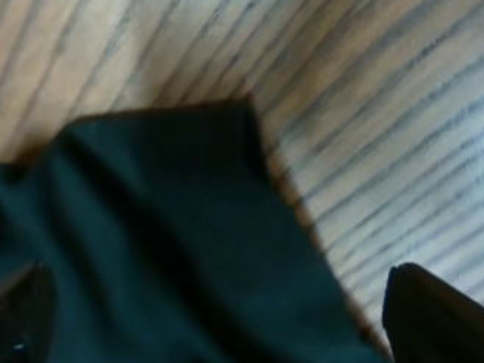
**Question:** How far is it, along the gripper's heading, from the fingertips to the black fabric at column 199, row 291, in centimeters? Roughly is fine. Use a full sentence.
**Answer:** The black fabric at column 199, row 291 lies ahead of the gripper tips, along the gripper axis, by 4 cm.

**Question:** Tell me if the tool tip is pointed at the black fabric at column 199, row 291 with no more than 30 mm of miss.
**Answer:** No.

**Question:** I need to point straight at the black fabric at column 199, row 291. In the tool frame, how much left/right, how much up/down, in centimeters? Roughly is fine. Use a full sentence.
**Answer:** The in-plane displacement from the gripper axis to the black fabric at column 199, row 291 amounts to 1 cm to the left and 4 cm down.

